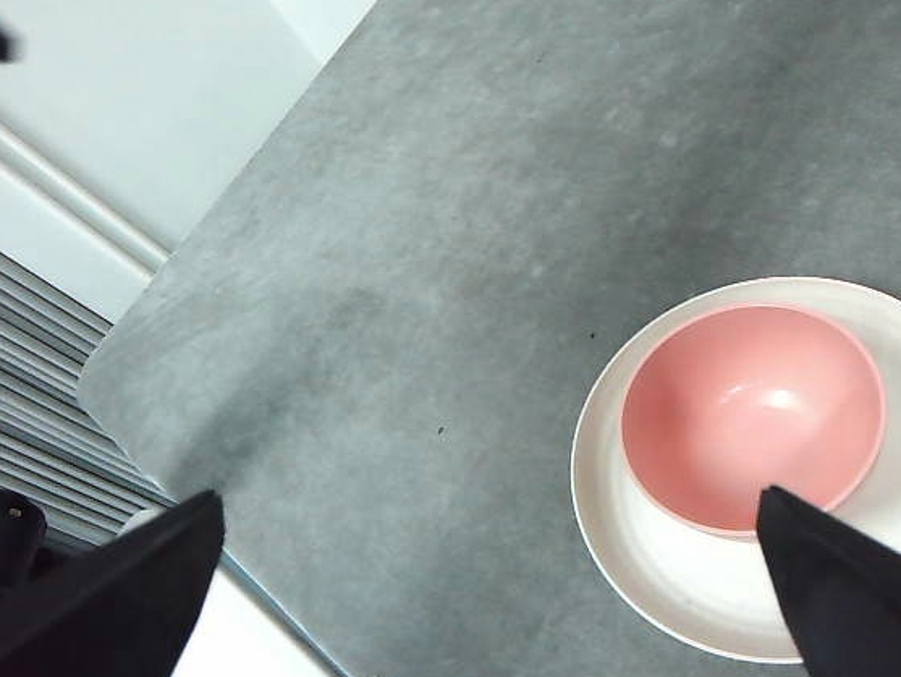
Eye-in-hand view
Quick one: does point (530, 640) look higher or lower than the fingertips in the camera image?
Point (530, 640) is lower in the camera image.
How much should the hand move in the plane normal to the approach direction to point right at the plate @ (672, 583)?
The in-plane displacement from the gripper axis to the plate @ (672, 583) amounts to 9 centimetres to the right and 18 centimetres down.
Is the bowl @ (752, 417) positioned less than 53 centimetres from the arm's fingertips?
yes
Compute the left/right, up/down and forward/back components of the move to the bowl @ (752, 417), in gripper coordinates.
The TCP reaches the bowl @ (752, 417) after a tool-frame translation of 14 centimetres to the right, 11 centimetres down and 25 centimetres forward.
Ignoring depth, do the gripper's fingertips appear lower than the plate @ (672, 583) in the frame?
No.
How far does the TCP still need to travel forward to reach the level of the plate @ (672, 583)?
Looks like 19 centimetres.
